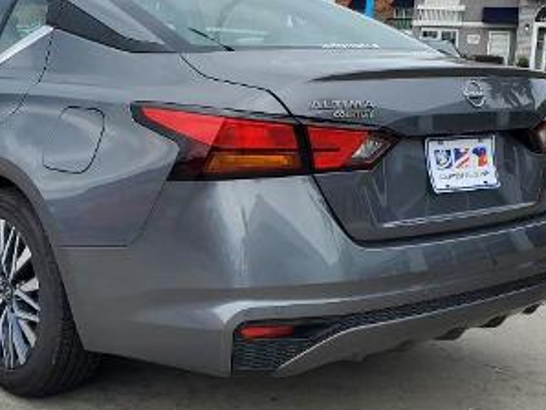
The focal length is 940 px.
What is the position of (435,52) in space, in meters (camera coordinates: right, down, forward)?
(0.59, -0.56, 3.49)

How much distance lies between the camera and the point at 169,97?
8.54 feet

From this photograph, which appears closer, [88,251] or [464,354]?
[88,251]

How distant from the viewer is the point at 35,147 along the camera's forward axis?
290cm

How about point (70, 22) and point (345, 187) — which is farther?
point (70, 22)

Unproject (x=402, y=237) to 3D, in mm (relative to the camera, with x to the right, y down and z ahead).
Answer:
(360, 89, 2708)

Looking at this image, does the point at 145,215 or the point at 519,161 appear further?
the point at 519,161

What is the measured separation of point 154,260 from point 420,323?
0.78 m

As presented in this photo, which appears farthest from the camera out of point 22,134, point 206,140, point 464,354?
point 464,354

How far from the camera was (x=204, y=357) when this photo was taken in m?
2.59

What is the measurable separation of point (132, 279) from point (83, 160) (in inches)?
15.5

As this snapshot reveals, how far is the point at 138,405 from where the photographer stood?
3.20m

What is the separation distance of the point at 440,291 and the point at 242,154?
28.9 inches

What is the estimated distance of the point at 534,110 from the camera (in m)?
3.15

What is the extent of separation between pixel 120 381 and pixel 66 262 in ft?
2.47

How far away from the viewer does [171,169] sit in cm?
254

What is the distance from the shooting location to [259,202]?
98.5 inches

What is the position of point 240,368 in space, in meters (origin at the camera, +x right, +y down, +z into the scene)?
(-0.09, 0.44, 2.57)

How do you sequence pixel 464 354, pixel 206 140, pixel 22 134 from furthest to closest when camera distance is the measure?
pixel 464 354
pixel 22 134
pixel 206 140

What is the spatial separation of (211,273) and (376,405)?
1091 mm

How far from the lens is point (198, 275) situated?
99.8 inches

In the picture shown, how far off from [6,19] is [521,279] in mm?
1999

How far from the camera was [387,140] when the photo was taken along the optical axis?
105 inches
